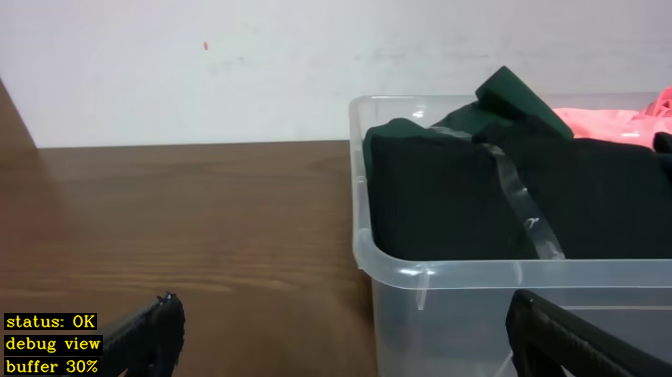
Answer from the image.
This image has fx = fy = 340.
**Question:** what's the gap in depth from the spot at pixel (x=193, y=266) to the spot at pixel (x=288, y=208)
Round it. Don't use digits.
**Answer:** Nine centimetres

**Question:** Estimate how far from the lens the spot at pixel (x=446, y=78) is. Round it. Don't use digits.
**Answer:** Fifty-seven centimetres

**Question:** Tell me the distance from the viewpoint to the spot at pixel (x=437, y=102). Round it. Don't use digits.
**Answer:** Thirty-nine centimetres

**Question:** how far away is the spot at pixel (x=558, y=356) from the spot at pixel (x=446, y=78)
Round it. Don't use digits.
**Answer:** Fifty-six centimetres

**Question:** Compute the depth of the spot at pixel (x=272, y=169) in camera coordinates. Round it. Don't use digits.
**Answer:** Fifty-three centimetres

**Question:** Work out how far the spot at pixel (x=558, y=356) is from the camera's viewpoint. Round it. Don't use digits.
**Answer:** Seven centimetres

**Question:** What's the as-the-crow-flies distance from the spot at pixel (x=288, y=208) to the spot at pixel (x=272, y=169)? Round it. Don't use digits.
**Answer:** Twelve centimetres

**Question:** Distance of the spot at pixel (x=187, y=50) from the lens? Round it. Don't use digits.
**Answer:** Fifty-four centimetres

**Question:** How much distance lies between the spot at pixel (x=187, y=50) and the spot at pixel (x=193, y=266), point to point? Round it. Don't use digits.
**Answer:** Thirty-seven centimetres

